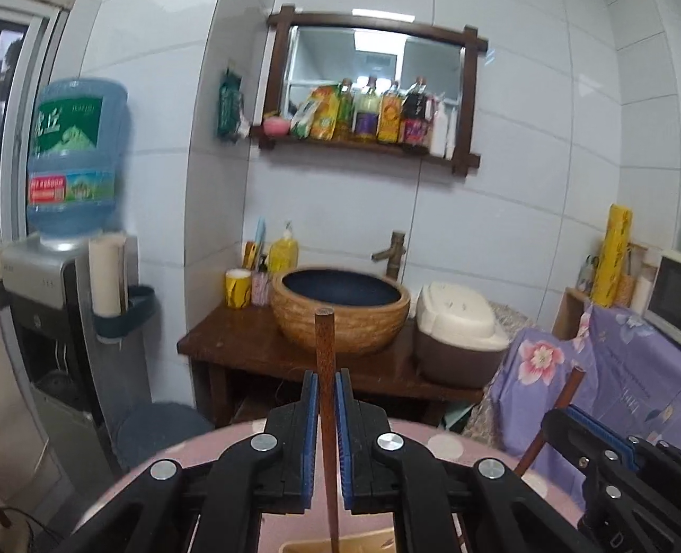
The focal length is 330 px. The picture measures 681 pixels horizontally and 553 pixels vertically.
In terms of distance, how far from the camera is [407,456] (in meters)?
0.071

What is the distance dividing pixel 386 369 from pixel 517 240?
2.355 feet

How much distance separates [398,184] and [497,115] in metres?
0.461

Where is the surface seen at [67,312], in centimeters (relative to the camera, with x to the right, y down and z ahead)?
(-58.5, 6.7, 51.1)

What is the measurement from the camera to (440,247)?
3.608 ft

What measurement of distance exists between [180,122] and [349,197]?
0.602m

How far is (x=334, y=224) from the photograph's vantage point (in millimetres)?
1107

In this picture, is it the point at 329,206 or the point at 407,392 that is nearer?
the point at 407,392

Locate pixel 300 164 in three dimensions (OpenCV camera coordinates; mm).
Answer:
(-135, -384, 1065)

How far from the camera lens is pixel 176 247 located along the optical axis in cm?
75.1

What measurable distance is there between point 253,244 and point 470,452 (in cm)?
90.2

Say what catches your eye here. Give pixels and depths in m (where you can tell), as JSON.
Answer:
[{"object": "brown wooden chopstick", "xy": [327, 444]}, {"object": "dark wooden washstand", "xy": [241, 339], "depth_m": 0.819}, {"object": "rice cooker", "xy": [459, 333], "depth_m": 0.657}, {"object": "water dispenser", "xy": [56, 302]}, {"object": "pink dotted table", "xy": [442, 444], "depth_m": 0.521}, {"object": "woven basin", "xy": [338, 306]}]

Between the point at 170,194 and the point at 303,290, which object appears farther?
the point at 303,290

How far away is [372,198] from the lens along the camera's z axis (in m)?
1.076

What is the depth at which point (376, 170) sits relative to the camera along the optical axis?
3.450ft

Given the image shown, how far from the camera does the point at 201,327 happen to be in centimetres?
84.6

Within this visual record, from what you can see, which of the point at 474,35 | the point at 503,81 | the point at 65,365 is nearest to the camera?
the point at 65,365

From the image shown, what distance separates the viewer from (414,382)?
726 mm
